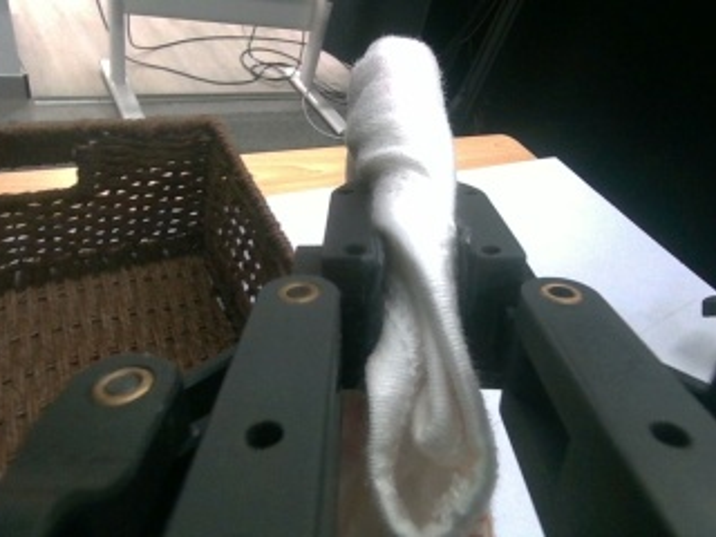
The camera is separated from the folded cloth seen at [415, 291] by 9.3 cm.
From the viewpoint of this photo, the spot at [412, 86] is 11.6 cm away.
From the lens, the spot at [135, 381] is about 6.3 cm away.
